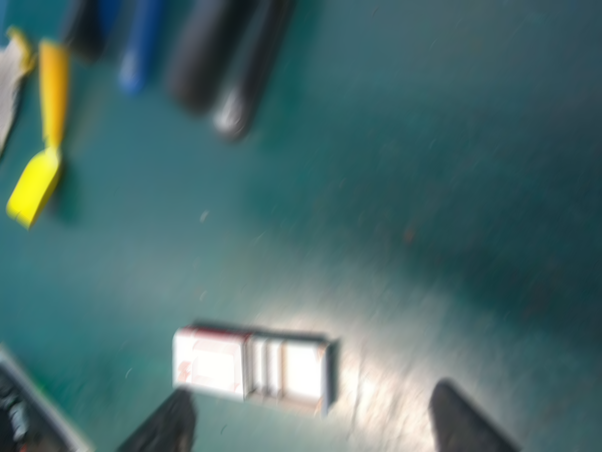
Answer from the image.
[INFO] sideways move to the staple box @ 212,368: left: 7.0 cm
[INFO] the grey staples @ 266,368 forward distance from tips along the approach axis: 8.3 cm
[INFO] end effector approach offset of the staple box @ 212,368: 9.0 cm
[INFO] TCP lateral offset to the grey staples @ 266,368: left: 2.8 cm
